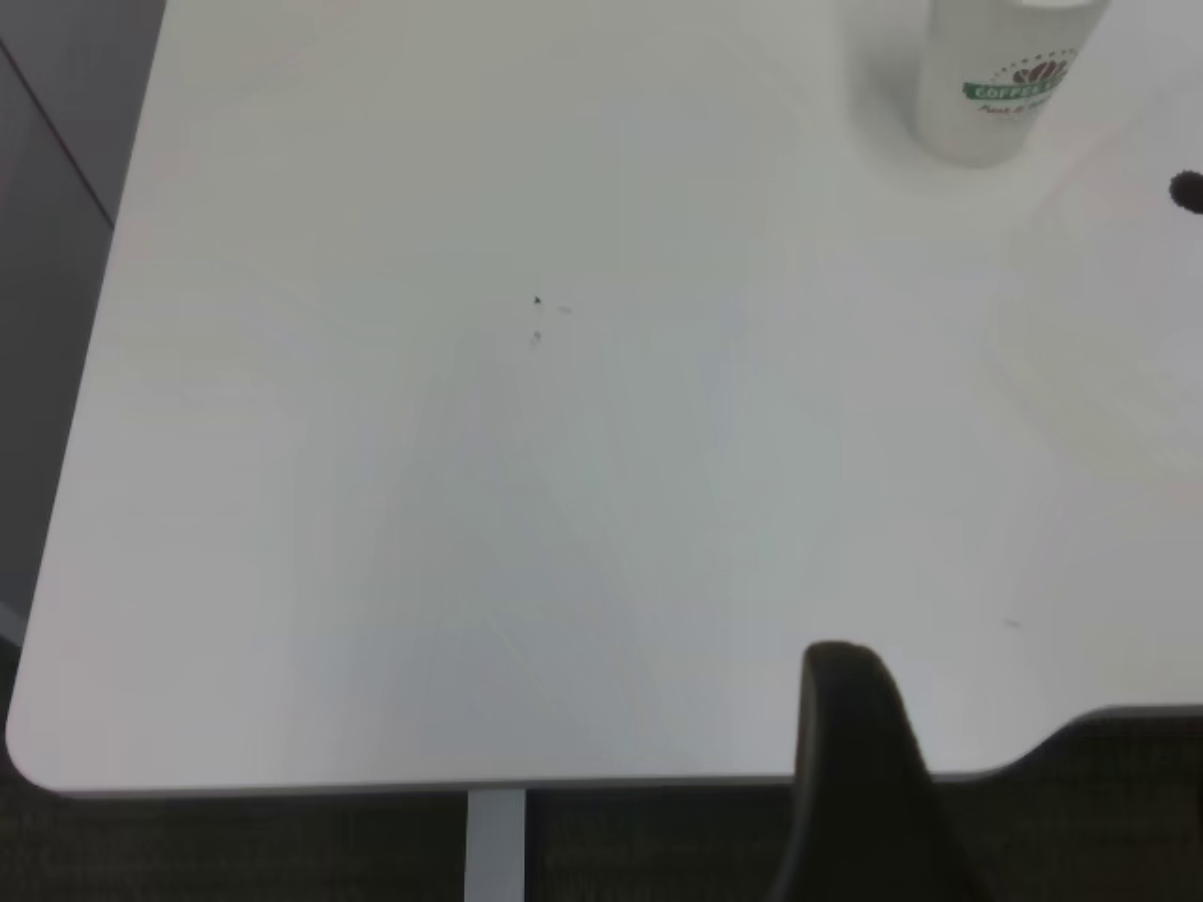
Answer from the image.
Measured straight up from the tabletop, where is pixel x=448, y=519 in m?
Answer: Approx. 0.000 metres.
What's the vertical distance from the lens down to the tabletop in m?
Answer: Approx. 0.471 metres.
